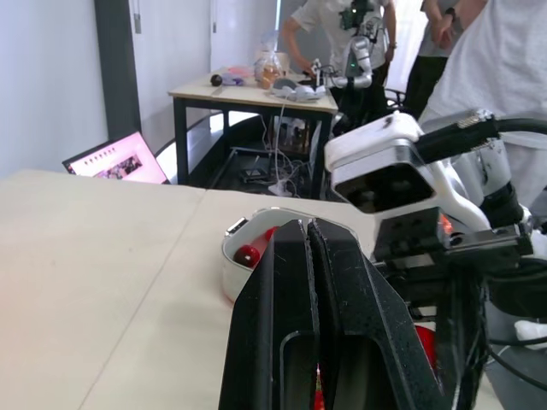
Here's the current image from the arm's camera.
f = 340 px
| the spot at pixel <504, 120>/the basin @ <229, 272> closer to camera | the spot at pixel <504, 120> |
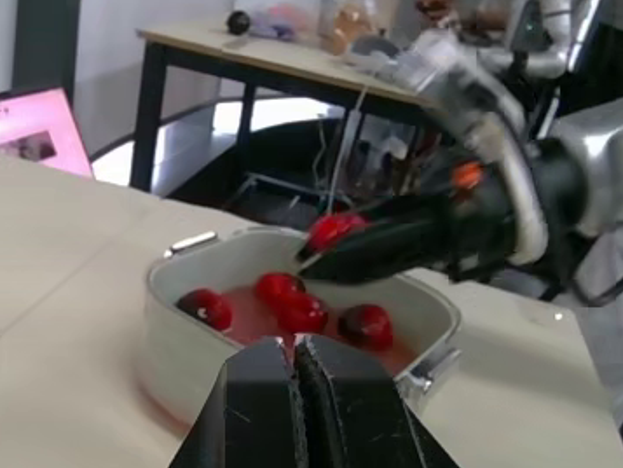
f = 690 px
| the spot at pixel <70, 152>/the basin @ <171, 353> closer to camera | the basin @ <171, 353> |
